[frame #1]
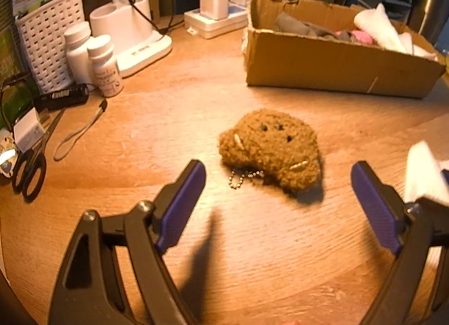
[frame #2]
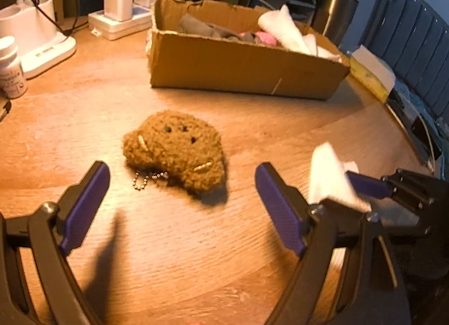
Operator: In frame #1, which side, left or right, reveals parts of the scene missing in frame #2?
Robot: left
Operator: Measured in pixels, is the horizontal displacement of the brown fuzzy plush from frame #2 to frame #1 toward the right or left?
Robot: right
